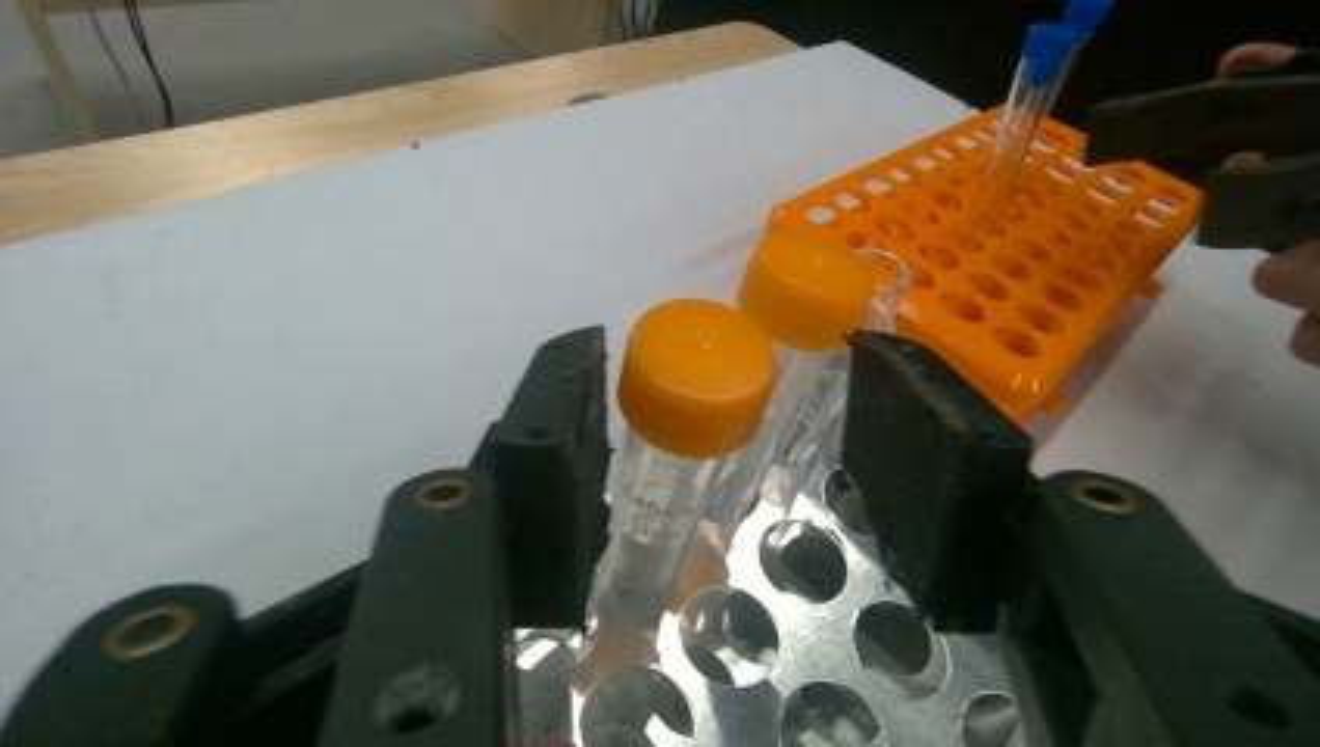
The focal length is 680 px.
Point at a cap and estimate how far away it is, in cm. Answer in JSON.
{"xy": [698, 375], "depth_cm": 8.5}
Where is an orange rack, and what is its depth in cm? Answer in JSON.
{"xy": [1028, 266], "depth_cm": 27.9}
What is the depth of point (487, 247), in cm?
30.6
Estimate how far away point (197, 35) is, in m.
1.749
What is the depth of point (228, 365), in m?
0.237
